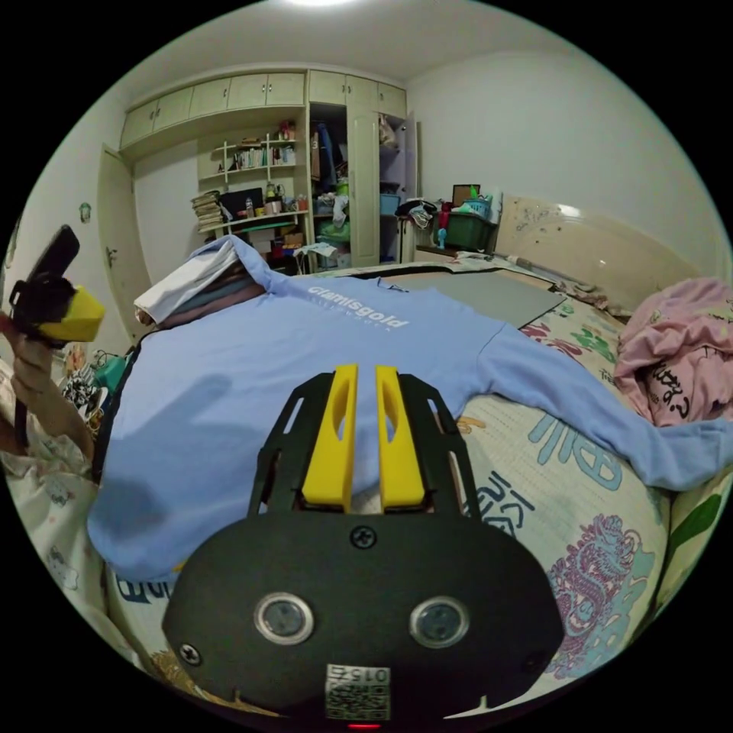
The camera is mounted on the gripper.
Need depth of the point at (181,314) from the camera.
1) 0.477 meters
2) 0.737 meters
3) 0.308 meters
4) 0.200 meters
2)
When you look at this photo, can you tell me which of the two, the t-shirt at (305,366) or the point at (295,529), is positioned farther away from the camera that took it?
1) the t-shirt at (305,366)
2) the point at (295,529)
1)
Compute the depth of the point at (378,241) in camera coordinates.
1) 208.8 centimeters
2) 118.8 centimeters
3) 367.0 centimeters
3)
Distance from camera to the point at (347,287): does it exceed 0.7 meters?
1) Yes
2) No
1)
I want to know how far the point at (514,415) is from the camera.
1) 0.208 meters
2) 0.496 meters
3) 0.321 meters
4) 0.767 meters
3)
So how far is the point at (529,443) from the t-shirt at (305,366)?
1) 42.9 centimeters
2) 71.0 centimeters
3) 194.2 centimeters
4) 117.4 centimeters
1)
